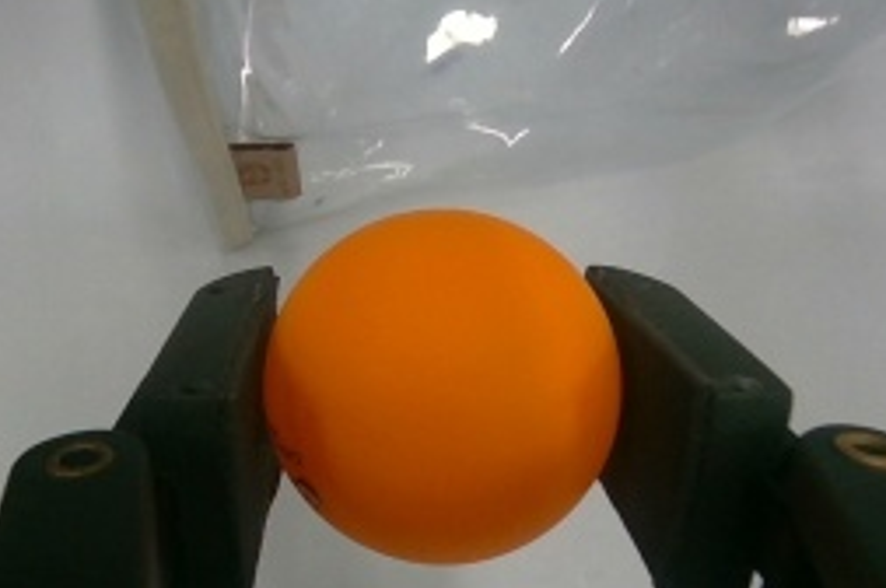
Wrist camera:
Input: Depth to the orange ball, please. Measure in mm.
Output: It's 84mm away.
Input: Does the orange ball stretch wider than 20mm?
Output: yes
